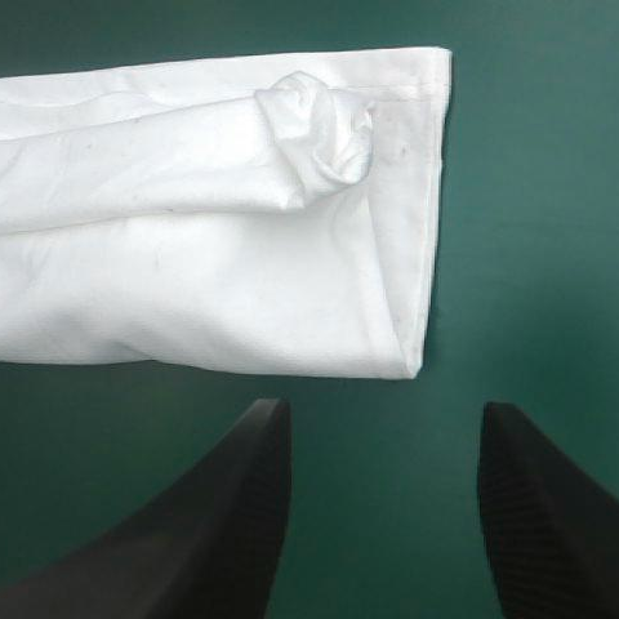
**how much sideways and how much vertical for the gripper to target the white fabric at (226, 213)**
Left: 6.4 cm; up: 0.7 cm

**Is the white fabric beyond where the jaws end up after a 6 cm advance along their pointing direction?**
Yes

